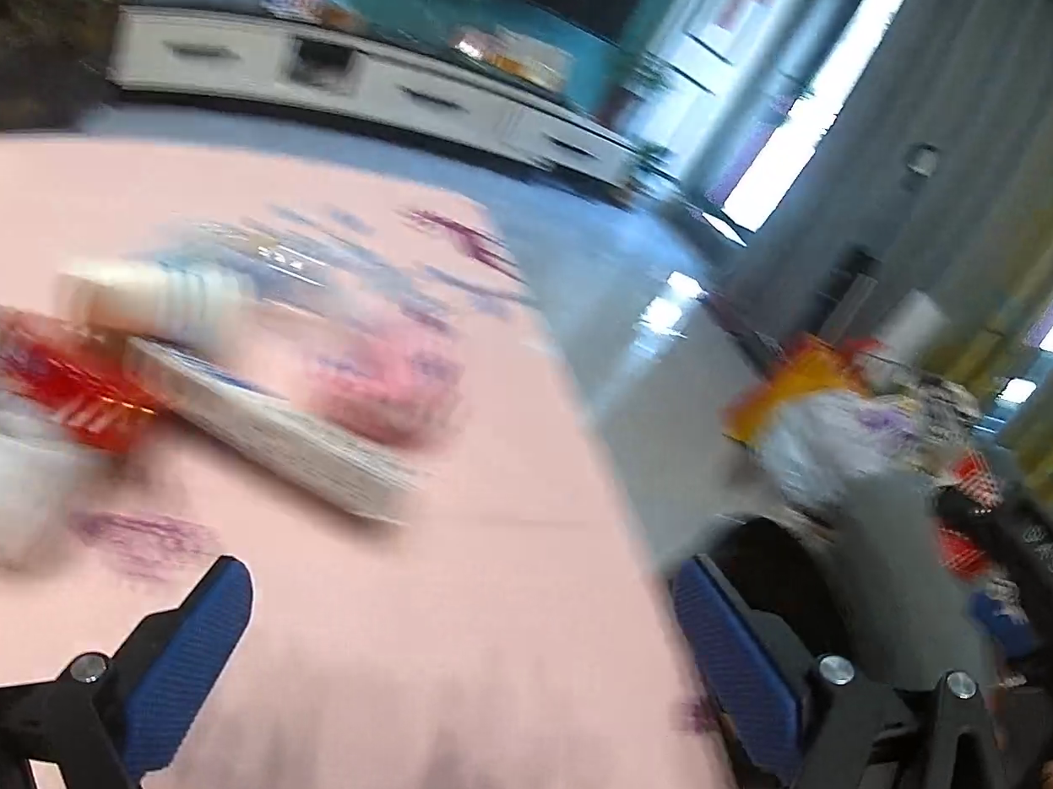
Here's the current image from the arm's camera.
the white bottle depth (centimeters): 21.3
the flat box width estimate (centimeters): 3.2
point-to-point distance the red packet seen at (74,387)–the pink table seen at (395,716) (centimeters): 19.0
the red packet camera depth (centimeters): 16.8
